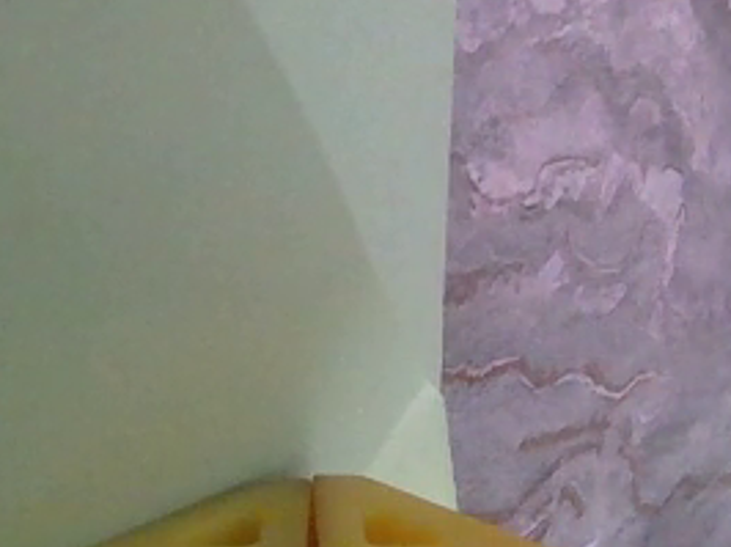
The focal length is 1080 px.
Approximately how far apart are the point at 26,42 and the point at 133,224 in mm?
16

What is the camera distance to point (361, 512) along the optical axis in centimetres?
8.5

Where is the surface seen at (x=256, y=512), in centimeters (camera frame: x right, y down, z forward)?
(-0.8, 1.8, 8.4)

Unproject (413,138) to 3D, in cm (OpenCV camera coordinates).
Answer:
(0.4, -1.3, 10.0)

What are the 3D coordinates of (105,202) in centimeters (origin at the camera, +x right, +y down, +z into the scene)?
(-1.8, -0.5, 7.2)

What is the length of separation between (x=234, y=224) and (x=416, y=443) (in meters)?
0.039

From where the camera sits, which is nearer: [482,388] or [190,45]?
[190,45]

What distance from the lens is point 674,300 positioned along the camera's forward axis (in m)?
0.157

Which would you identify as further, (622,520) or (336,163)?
(622,520)

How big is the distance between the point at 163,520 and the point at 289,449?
15 mm

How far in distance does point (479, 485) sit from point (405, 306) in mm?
30

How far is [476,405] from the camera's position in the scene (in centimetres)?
12.2

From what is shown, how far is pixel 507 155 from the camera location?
0.376 feet

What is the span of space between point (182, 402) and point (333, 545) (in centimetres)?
1.5

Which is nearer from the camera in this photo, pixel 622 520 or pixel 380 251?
pixel 380 251

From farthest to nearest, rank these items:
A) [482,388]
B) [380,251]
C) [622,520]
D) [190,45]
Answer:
[622,520]
[482,388]
[380,251]
[190,45]

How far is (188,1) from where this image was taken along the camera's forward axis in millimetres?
74

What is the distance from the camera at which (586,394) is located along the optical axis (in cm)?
14.2

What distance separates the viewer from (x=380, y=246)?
0.100 metres

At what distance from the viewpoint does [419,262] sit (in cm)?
10.6

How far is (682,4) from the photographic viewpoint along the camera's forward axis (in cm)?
13.8

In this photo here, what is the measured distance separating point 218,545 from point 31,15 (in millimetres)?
41

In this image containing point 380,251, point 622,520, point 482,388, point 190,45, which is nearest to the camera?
point 190,45
